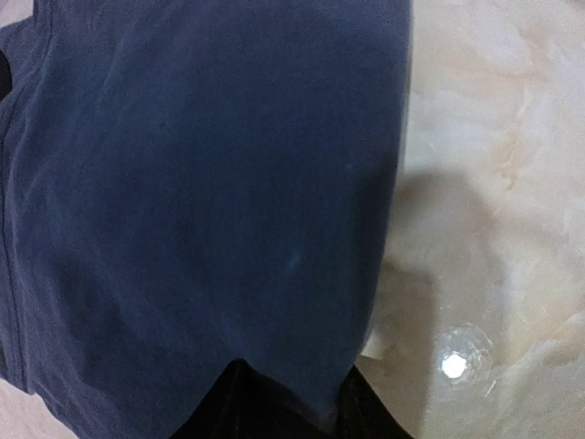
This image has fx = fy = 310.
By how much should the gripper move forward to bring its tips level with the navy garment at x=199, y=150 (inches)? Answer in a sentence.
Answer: The axial distance from the jaws to the navy garment at x=199, y=150 is 1.3 in.
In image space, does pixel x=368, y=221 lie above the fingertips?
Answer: Yes.
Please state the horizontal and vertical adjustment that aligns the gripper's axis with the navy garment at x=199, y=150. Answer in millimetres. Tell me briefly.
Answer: Go 30 mm left and 65 mm up.
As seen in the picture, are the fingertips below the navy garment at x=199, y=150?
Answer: Yes.
